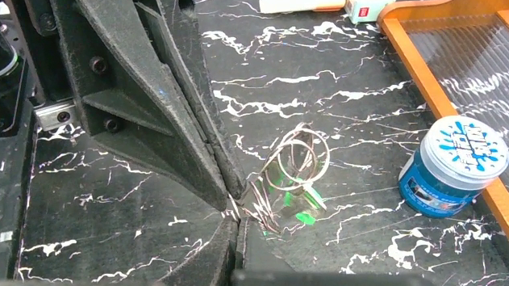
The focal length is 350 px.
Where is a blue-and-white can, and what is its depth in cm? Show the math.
Location: (457, 161)
Edges: (410, 205), (489, 127)
Apparent size = √((489 - 410)² + (205 - 127)²) = 111 px
Actual size ≈ 9.2 cm
Depth = focal length × actual size / apparent size = 350 × 9.2 / 111 = 29.0 cm
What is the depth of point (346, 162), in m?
0.353
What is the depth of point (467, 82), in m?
0.419
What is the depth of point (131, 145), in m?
0.167
